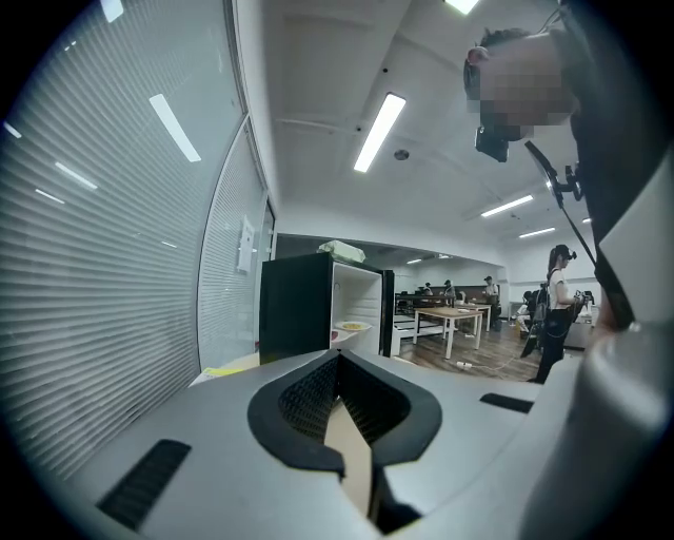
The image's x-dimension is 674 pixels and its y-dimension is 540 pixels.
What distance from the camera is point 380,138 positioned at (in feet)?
4.97

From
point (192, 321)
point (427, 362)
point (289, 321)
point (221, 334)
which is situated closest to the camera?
point (289, 321)

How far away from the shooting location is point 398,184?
3.17 m

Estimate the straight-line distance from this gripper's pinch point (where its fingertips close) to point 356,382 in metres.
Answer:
0.03

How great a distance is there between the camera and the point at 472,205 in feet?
11.19

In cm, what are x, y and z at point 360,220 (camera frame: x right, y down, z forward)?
(51.5, -108.6, 323.2)

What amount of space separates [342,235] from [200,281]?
270.9 cm

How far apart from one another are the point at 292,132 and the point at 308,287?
2.79 meters

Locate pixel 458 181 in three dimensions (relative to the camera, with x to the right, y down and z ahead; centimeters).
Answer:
(273.9, -203.1, 275.7)

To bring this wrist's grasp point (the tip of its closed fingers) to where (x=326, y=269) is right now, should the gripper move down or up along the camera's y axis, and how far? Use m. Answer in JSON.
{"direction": "up", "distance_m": 0.061}

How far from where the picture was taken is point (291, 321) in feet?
1.52

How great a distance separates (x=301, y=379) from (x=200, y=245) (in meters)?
0.95

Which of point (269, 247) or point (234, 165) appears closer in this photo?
point (234, 165)

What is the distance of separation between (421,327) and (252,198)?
4.37m

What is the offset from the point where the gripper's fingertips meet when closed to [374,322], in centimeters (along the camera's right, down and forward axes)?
(16.9, 17.7, 60.0)

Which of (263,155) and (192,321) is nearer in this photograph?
(192,321)

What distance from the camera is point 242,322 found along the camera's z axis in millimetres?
1324

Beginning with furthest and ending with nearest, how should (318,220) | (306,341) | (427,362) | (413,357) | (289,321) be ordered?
1. (318,220)
2. (413,357)
3. (427,362)
4. (289,321)
5. (306,341)

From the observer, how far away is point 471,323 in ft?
11.08

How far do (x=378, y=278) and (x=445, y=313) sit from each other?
2506mm

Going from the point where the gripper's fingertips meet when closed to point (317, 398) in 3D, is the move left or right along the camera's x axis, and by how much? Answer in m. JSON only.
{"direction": "left", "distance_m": 0.019}

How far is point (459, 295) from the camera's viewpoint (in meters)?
3.88

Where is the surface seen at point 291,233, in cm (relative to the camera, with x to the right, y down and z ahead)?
(-85.6, -74.3, 292.5)

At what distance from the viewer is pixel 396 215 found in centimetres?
340.2

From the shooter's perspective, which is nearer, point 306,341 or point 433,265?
point 306,341

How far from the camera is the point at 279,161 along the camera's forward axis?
2176mm

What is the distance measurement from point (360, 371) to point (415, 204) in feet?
14.19
